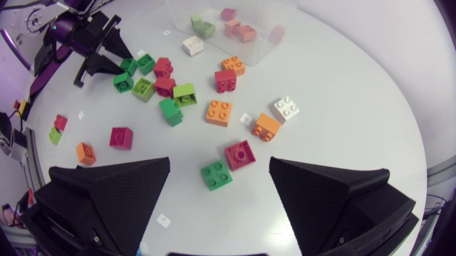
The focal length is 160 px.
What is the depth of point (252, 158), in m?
0.202
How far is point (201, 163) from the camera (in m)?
0.220
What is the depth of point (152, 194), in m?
0.079
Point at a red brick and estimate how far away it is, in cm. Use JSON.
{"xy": [240, 154], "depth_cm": 21.1}
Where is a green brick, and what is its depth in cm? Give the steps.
Position in the image: (215, 175)
Edge pixels: (204, 181), (227, 169)
Span in the image = √((227 − 204)² + (181 − 169)²) = 26 px
Actual span ≈ 3.2 cm
Depth = focal length × actual span ÷ span in the image = 160 × 3.2 ÷ 26 = 19.7 cm
